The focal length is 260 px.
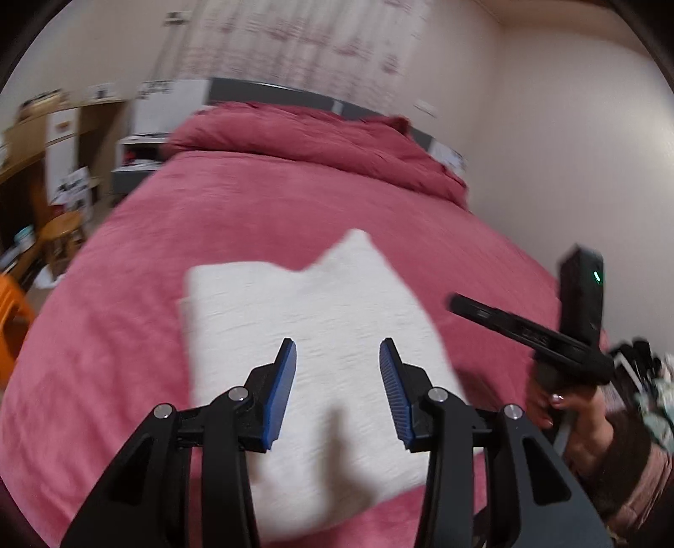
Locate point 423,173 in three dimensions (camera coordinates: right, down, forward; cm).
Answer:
(47.9, -60.7, 130.3)

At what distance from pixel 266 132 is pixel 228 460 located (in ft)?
3.69

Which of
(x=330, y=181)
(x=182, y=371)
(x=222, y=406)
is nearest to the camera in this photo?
(x=222, y=406)

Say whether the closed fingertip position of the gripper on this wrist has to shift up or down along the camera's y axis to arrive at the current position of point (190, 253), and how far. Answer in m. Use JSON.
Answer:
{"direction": "up", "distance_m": 0.074}

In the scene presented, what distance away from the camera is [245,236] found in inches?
15.10

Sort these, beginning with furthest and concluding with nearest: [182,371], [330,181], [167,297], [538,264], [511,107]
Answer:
[511,107], [538,264], [330,181], [167,297], [182,371]

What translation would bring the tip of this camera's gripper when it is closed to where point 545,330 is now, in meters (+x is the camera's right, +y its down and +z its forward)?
(0.148, -0.001, 0.007)

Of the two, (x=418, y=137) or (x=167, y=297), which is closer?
(x=167, y=297)

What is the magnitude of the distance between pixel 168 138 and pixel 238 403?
3.911ft

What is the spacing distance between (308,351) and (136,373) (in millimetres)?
154

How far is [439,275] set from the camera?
48.5 centimetres

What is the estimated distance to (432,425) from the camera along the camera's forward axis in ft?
0.22

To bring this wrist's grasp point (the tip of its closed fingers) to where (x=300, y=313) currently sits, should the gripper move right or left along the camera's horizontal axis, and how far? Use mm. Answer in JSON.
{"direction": "left", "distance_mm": 31}

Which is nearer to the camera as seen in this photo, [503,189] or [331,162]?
[331,162]

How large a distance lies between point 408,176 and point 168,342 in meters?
1.31

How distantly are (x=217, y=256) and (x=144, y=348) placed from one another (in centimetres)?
17.1

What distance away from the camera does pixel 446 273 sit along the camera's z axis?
0.51 m

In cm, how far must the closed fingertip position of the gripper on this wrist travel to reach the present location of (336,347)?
6.7

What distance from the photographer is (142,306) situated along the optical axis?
0.22 meters

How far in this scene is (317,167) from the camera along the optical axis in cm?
98.9

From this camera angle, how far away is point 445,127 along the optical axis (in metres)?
1.98

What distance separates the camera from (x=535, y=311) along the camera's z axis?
532 millimetres

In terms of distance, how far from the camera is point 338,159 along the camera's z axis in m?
1.06

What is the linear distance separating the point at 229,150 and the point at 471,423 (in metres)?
1.11

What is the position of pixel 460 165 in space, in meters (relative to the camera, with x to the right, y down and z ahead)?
(1.203, -1.147, 2.159)

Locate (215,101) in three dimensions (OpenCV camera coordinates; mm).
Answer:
(-796, -1176, 1247)

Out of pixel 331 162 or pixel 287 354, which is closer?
pixel 287 354
